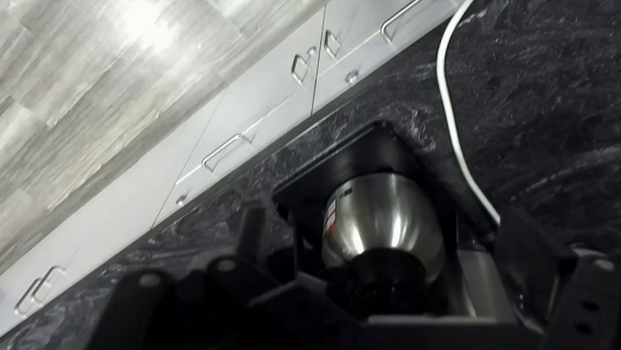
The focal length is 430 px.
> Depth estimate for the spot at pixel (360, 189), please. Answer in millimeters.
~622 millimeters
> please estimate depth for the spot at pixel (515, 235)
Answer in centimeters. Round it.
~15 centimeters
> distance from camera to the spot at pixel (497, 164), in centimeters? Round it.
~62 centimeters
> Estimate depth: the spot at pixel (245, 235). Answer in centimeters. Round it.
~13 centimeters
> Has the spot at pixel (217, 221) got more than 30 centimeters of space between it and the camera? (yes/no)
Yes
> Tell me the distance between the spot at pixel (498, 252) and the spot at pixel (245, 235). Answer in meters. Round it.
~0.09 meters
